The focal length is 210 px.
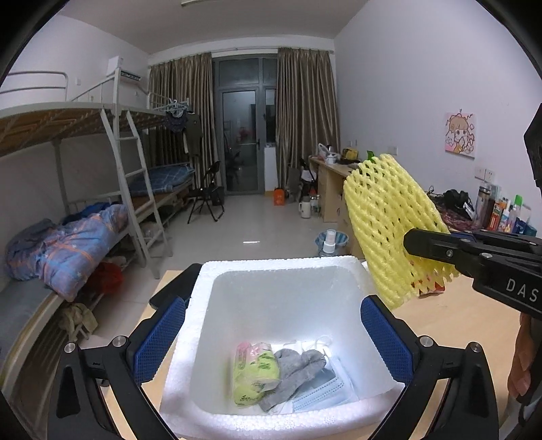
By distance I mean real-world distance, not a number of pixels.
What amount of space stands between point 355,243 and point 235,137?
278.4 cm

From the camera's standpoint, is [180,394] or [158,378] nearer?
[180,394]

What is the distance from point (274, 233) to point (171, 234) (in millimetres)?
1266

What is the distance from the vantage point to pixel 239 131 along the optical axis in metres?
3.310

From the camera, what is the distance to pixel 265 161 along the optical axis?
3482mm

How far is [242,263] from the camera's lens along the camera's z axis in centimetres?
22.0

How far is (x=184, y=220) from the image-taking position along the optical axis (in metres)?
2.758

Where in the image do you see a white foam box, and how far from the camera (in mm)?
(280, 270), 213 mm

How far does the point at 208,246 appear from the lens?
2108mm

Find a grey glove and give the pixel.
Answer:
[291,376]

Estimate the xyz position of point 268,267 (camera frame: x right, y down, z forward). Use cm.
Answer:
(-0.4, 3.3, 21.4)

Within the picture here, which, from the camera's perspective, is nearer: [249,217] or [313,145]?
[249,217]

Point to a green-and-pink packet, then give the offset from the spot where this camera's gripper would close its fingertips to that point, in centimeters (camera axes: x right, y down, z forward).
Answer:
(254, 376), offset (-1.9, 11.6, 5.7)

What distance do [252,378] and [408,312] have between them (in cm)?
32.4

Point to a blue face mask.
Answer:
[322, 392]

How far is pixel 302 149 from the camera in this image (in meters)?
3.313

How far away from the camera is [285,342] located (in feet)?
0.872

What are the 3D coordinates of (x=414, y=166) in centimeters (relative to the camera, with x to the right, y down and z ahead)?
(124.7, -61.5, 145.4)

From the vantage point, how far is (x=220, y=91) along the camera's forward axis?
115.72 inches

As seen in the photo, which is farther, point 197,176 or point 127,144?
point 197,176

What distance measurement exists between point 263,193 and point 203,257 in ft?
6.950
